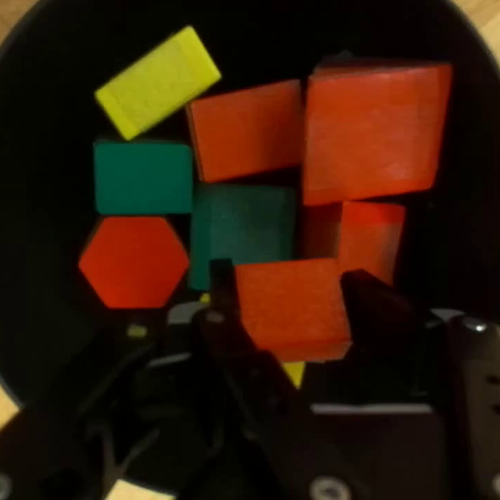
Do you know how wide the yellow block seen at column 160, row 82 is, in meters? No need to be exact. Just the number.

0.02

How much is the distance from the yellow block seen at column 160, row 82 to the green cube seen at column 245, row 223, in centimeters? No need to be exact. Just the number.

6

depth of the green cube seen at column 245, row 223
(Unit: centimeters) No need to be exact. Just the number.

18

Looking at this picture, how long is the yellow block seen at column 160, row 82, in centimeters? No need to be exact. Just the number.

4

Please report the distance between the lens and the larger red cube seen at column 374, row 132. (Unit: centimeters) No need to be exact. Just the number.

16

